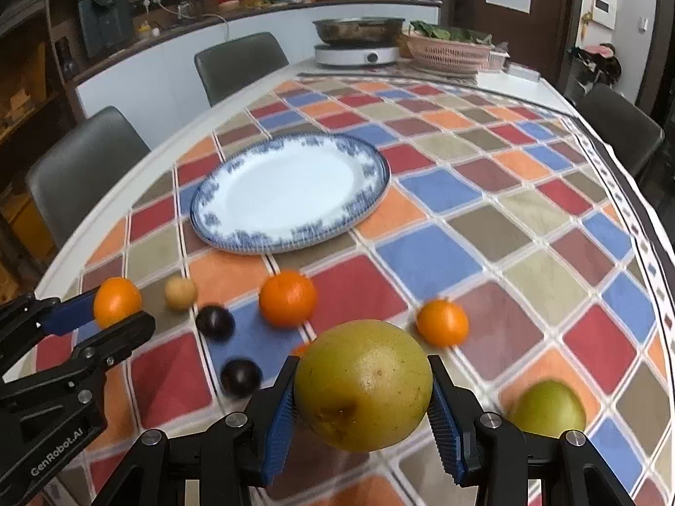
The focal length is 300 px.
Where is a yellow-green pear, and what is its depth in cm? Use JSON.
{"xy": [364, 384], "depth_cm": 7.8}
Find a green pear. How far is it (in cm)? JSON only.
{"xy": [548, 409], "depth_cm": 12.4}
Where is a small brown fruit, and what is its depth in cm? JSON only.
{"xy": [180, 293], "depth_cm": 20.2}
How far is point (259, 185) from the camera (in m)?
0.309
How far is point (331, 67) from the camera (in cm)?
68.0
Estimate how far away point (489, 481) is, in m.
0.051
